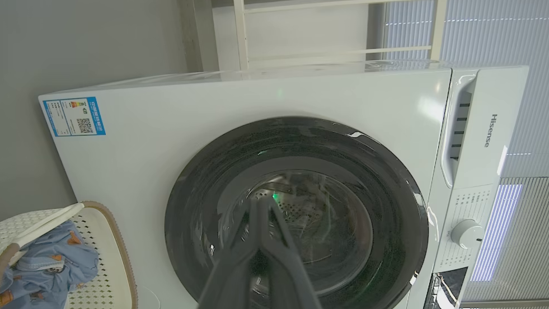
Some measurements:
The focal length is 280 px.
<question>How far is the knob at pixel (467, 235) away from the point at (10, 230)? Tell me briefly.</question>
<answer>Somewhere around 0.700 meters.</answer>
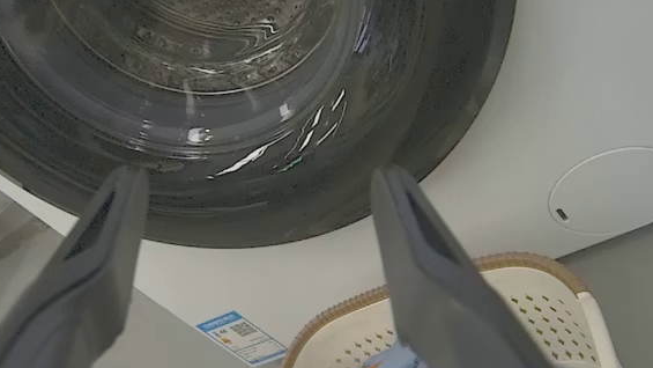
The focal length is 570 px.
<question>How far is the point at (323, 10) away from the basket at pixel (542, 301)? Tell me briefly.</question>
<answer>Somewhere around 0.271 meters.</answer>
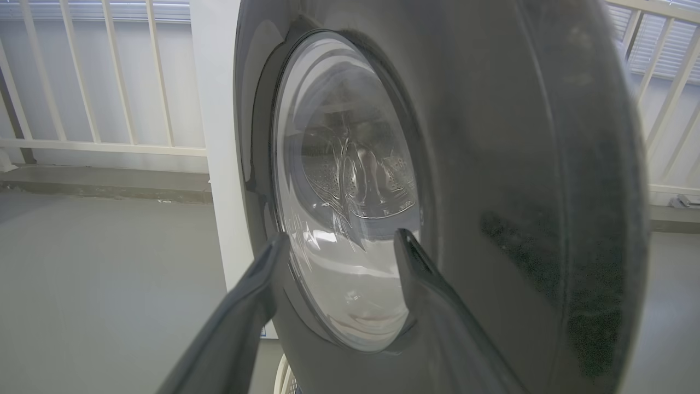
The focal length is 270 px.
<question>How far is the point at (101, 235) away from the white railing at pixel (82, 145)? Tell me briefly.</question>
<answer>Somewhere around 0.515 meters.</answer>
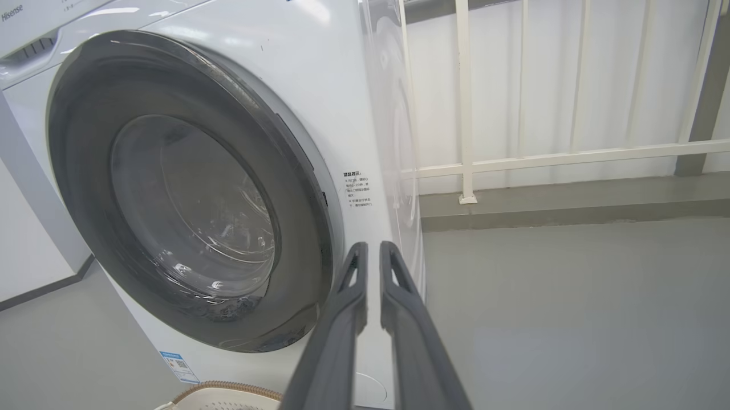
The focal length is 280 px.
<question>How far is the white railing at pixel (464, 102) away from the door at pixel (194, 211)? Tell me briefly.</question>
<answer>Somewhere around 0.851 meters.</answer>
